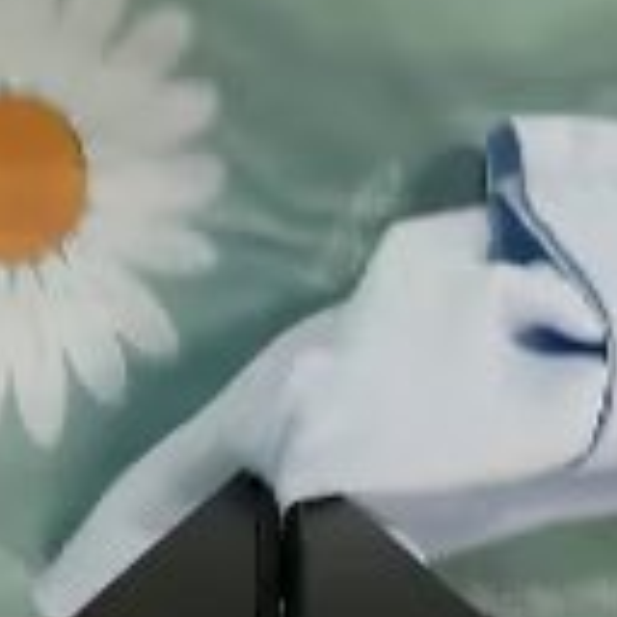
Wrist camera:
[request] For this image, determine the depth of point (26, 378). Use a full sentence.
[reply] The range from the camera to point (26, 378) is 0.282 meters.
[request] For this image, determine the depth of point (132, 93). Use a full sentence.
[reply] The range from the camera to point (132, 93) is 0.288 meters.
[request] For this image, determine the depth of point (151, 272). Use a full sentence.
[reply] The range from the camera to point (151, 272) is 0.300 meters.
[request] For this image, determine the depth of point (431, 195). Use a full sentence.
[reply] The range from the camera to point (431, 195) is 0.360 meters.
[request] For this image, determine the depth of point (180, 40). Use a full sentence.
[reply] The range from the camera to point (180, 40) is 0.294 meters.
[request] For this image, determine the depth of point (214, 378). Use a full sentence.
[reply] The range from the camera to point (214, 378) is 0.318 meters.
